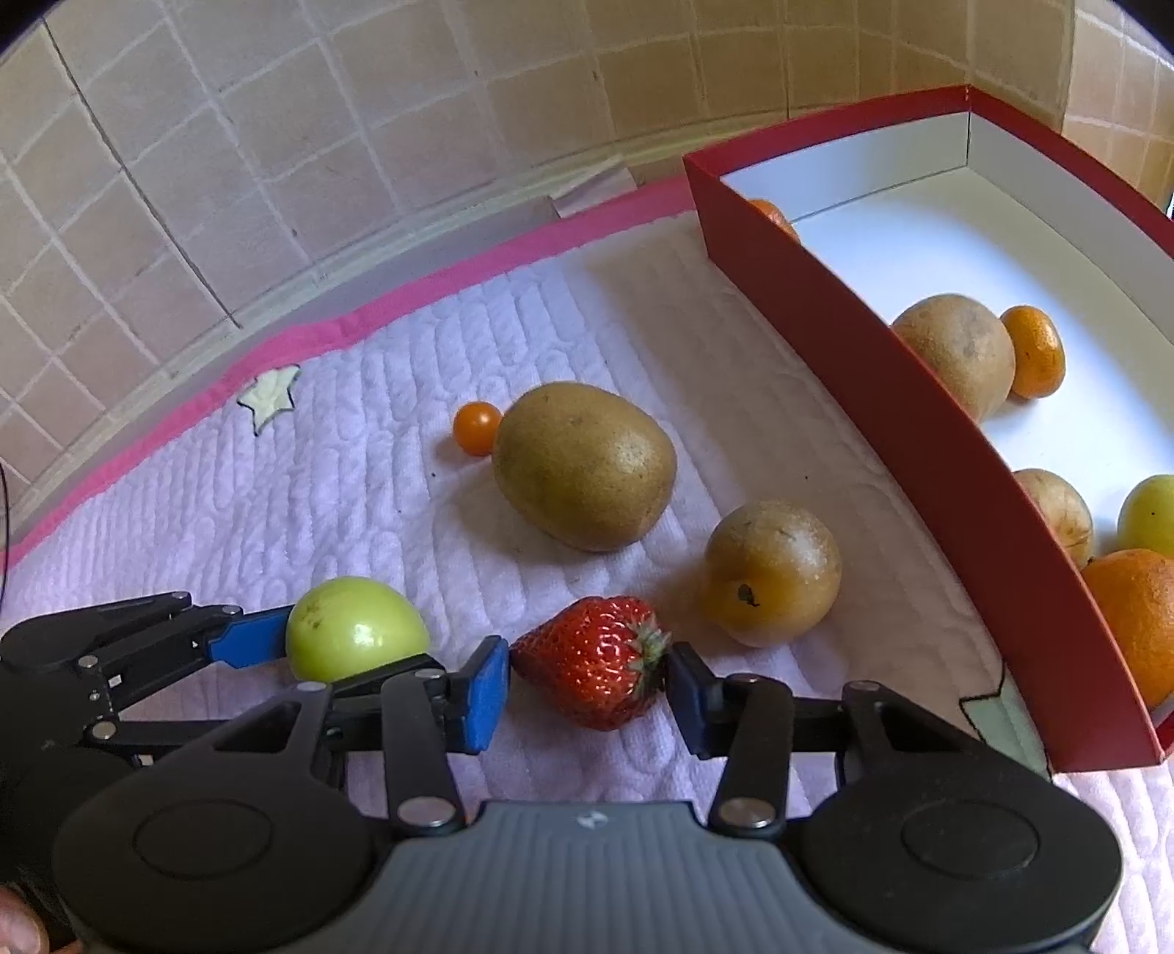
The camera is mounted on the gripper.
The real width of the red strawberry seen at column 590, row 661 is roughly 33 mm.
From the image, the width of the brown kiwi seen at column 583, row 464 is estimated at 66 mm.
In camera coordinates, the brown kiwi seen at column 583, row 464 has a depth of 173 mm.
When the red cardboard box seen at column 918, row 470 and the red strawberry seen at column 590, row 661 are compared by distance to the camera, the closer is the red strawberry.
Between the small orange cherry tomato seen at column 476, row 428 and the brownish round fruit seen at column 770, row 572, the nearer to the camera turns out to be the brownish round fruit.
